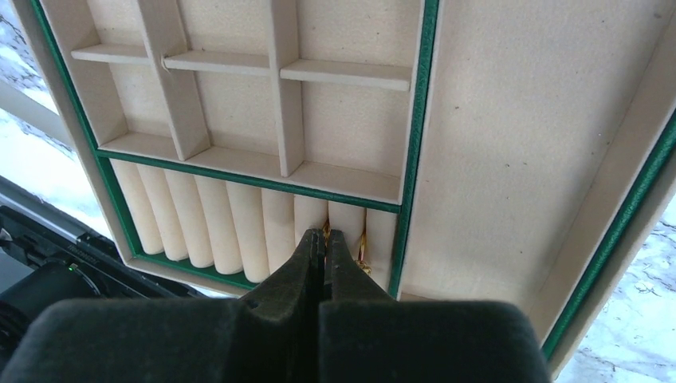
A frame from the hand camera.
[request] Is the spot at (548, 278) nearer than 7 inches to the camera or not?
A) No
B) Yes
[reply] B
[request] Is the spot at (407, 32) nearer than 2.1 inches to the camera or not?
A) No
B) Yes
[reply] A
[request] Is the spot at (425, 165) nearer than 3 inches to the camera or not?
A) No
B) Yes
[reply] A
